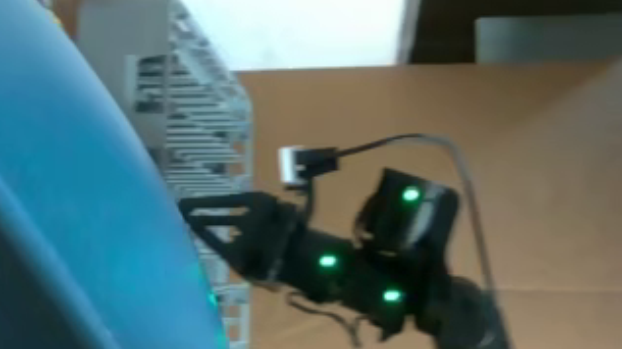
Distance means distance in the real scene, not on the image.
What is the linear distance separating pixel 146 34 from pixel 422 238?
1.127ft

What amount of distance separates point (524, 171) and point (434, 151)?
156 mm

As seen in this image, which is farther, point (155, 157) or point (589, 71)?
point (589, 71)

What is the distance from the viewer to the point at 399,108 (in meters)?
1.205

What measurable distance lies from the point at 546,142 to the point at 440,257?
0.715 metres

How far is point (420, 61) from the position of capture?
4.002 ft

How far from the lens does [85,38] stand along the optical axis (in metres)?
0.644

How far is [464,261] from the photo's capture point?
3.776ft

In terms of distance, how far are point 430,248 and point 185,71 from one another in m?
0.386

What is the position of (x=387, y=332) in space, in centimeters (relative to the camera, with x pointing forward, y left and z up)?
(53.3, -6.1, -13.0)

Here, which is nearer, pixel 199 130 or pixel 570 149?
pixel 199 130

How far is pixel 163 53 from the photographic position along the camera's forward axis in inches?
25.18

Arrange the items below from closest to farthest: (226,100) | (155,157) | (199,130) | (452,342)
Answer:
(452,342) < (155,157) < (199,130) < (226,100)

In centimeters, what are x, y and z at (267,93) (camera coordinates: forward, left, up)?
(123.3, 8.7, 15.6)

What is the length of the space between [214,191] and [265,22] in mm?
283

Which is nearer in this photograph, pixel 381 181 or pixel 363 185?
pixel 381 181

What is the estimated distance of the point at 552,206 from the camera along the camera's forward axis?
115.2cm

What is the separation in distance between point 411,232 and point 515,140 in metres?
0.713

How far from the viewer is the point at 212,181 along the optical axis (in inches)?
39.57

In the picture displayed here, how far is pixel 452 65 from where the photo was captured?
47.65 inches

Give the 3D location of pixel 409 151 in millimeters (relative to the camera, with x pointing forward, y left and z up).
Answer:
(1188, -173, 40)

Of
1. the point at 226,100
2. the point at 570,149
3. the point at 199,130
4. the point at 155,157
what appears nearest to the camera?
the point at 155,157

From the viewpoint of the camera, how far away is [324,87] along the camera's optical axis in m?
1.225
